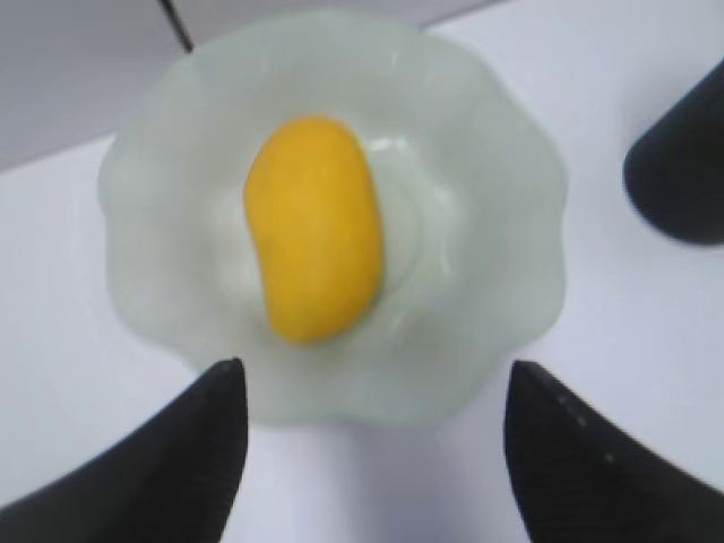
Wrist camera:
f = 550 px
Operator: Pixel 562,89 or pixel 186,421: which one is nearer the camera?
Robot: pixel 186,421
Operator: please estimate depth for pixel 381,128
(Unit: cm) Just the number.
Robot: 30.5
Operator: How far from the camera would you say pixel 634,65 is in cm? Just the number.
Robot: 32.1
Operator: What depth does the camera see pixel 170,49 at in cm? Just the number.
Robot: 28.3
